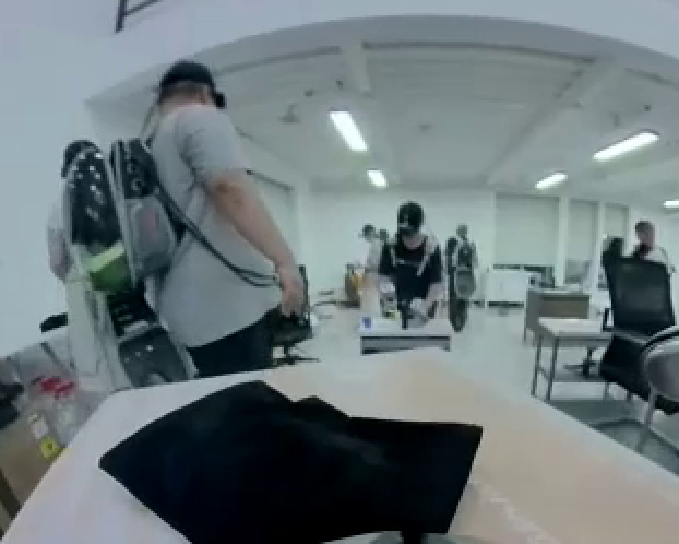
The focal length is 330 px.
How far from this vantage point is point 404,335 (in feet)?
6.601

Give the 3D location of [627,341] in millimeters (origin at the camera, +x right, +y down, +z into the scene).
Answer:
(1300, 240, 1135)

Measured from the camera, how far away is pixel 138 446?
0.290 meters

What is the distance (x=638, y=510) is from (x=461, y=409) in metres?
0.269

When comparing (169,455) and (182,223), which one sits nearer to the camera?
(169,455)

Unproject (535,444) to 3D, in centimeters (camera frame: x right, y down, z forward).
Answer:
(23.1, 19.6, 30.7)

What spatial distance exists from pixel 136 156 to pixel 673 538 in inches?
50.01

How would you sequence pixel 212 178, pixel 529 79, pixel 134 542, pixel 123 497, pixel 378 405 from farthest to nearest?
1. pixel 529 79
2. pixel 212 178
3. pixel 378 405
4. pixel 123 497
5. pixel 134 542

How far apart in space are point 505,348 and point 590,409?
2.388 metres

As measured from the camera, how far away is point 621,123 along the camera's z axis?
3014 mm

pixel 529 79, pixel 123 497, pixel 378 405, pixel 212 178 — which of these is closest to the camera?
pixel 123 497

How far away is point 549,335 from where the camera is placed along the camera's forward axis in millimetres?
1938

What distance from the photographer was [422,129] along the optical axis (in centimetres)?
430.6

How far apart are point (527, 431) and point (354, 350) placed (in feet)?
12.862

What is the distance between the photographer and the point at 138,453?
28.3 centimetres

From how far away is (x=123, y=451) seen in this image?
0.960ft

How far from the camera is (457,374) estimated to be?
0.556m

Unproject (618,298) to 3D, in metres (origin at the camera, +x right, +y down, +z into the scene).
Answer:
(1.296, 0.044, 1.231)

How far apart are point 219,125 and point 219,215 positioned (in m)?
0.247

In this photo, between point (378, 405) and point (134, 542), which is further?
point (378, 405)

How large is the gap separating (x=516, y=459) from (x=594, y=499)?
97mm

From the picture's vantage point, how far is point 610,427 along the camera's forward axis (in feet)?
4.471

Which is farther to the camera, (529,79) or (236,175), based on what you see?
(529,79)
